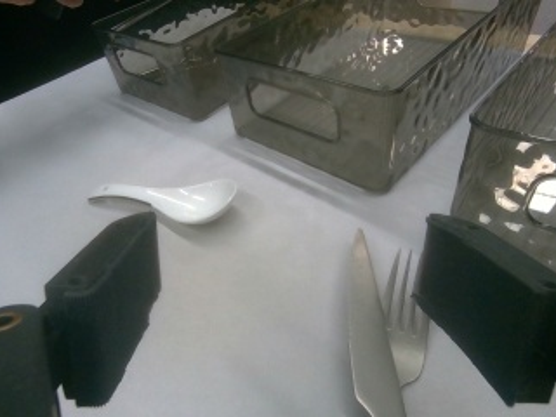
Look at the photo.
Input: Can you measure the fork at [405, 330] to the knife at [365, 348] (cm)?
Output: Just about 2.7 cm.
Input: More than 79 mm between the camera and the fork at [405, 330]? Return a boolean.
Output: true
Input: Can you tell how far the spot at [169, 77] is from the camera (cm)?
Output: The camera is 34.1 cm from the spot at [169, 77].
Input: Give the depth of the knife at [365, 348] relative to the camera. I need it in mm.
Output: The camera is 175 mm from the knife at [365, 348].
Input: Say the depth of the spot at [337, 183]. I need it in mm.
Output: Its depth is about 275 mm.
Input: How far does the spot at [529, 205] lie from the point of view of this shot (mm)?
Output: It's roughly 187 mm from the lens.
